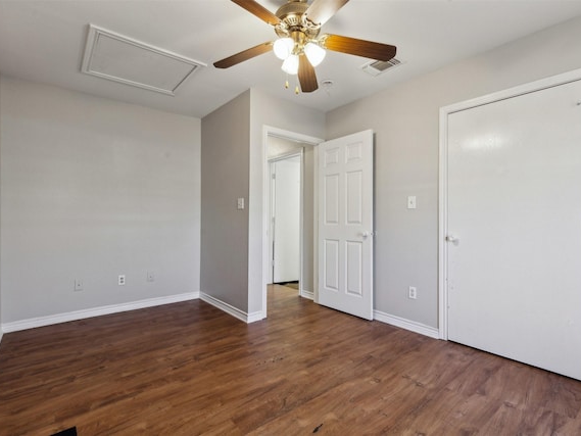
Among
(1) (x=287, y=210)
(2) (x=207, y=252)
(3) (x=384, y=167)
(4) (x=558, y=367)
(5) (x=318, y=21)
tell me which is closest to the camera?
(5) (x=318, y=21)

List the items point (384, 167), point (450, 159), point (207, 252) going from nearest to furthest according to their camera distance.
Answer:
point (450, 159)
point (384, 167)
point (207, 252)

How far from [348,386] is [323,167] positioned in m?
2.39

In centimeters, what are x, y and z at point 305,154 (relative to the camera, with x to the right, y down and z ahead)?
(21, -84, 400)

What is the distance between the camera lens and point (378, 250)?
3164 millimetres

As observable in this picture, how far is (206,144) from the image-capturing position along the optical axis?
3.94m

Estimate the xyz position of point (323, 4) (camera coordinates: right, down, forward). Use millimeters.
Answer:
(162, -1056, 1487)

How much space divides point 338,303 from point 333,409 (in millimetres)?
1779

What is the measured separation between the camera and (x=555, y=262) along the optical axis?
2.05m

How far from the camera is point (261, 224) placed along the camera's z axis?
10.5ft

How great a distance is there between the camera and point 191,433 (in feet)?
5.03

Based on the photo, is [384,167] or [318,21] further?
[384,167]

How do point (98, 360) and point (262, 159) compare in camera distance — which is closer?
point (98, 360)

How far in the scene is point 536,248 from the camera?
2138 mm

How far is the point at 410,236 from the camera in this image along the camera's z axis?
2879mm

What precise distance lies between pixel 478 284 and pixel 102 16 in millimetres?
3376

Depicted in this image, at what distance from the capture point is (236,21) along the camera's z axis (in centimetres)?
205

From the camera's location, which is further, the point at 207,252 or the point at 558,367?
the point at 207,252

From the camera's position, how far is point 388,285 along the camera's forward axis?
10.0 feet

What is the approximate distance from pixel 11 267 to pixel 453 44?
4324 mm

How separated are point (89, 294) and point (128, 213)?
951mm

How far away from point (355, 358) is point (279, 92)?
104 inches

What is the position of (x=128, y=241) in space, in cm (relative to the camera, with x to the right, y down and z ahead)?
(-188, 27, 355)
